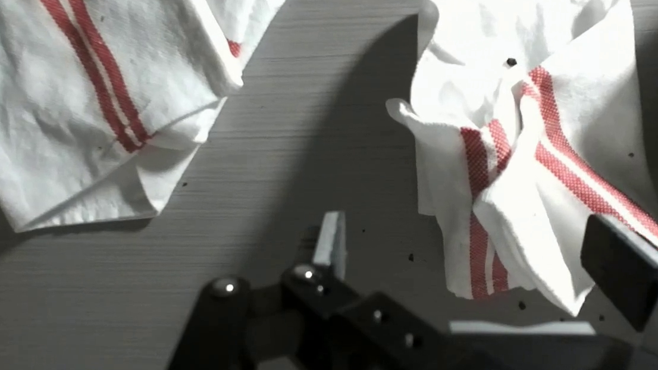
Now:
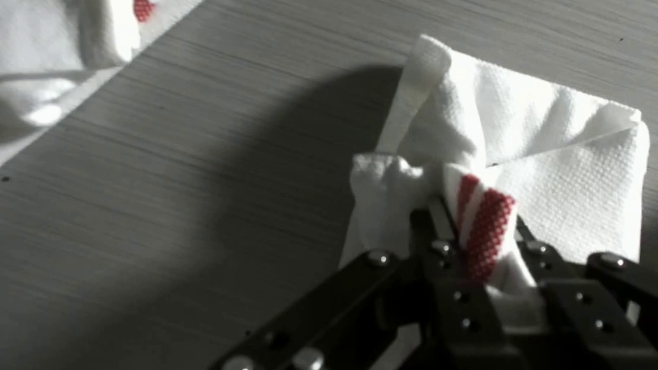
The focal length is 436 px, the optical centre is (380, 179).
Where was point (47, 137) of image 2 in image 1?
[200, 150]
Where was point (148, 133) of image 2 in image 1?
[261, 126]
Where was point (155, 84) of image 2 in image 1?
[254, 93]
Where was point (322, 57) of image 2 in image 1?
[353, 37]
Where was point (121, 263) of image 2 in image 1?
[273, 212]
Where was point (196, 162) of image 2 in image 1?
[297, 134]
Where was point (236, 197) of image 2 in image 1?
[329, 147]
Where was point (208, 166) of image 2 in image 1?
[305, 134]
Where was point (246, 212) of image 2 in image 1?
[338, 154]
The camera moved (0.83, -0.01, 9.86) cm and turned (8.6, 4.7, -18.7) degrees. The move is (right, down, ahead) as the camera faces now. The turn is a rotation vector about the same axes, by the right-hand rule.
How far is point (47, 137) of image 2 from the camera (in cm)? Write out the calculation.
Match in image 1: (200, 150)
Lens distortion: small
Without the rotation = (200, 150) rotated by (-8.6, -4.7, 18.7) degrees = (168, 151)
Shift in x = 168 - 47 = 121 px
Pixels from centre = 168 - 380 = -212 px
Depth = (focal length * move right - pixels from centre * move ahead) / shift = (436 * 0.83 - (-212) * 9.86) / 121 = (361.88 - (-2090.32)) / 121 = 2452.2 / 121 = 20.3 cm
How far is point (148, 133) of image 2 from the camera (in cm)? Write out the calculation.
Match in image 1: (261, 126)
Lens distortion: small
Without the rotation = (261, 126) rotated by (-8.6, -4.7, 18.7) degrees = (237, 149)
Shift in x = 237 - 148 = 89 px
Pixels from centre = 237 - 380 = -143 px
Depth = (focal length * move right - pixels from centre * move ahead) / shift = (436 * 0.83 - (-143) * 9.86) / 89 = (361.88 - (-1409.98)) / 89 = 1771.86 / 89 = 19.9 cm
